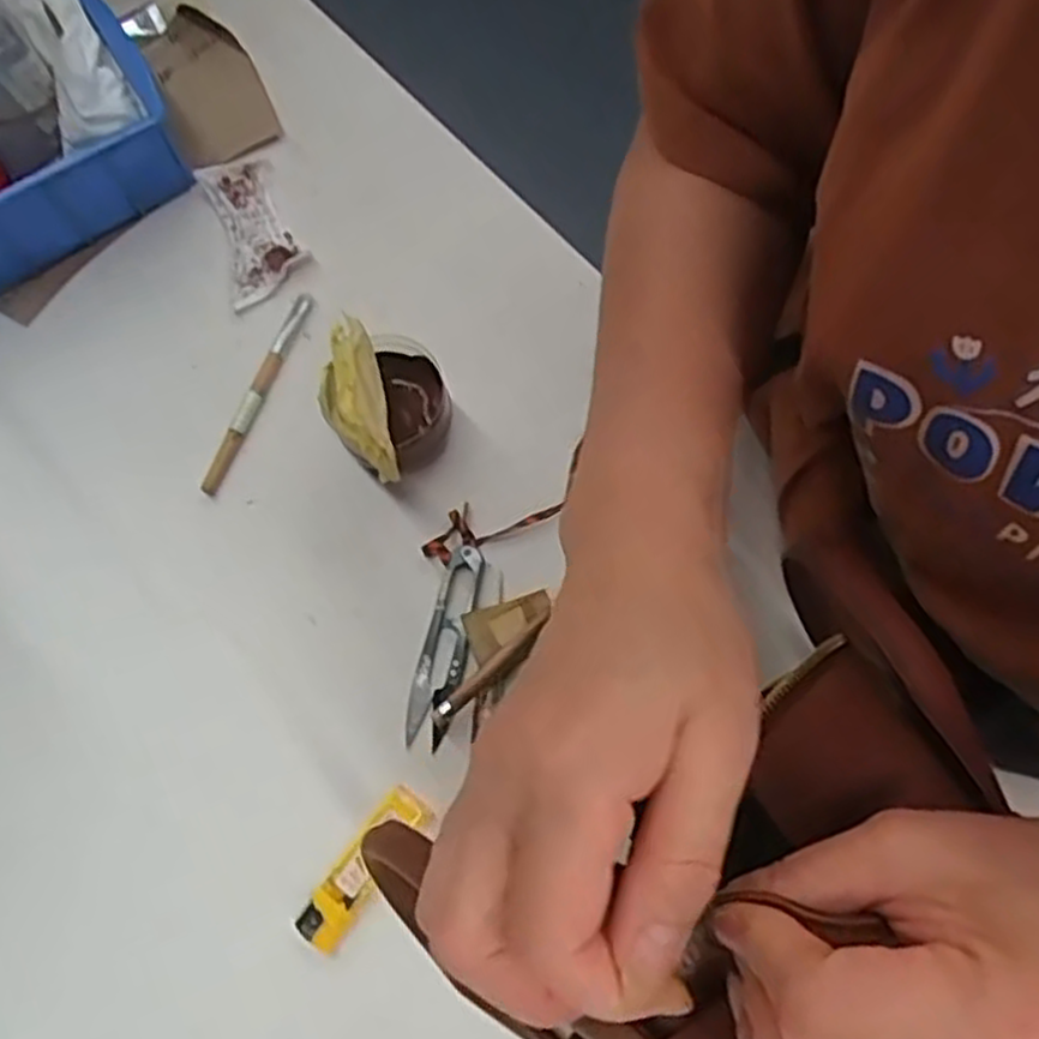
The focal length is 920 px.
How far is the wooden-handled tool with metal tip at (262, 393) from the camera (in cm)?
51.6
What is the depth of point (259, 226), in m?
0.55
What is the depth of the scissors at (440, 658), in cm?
46.2
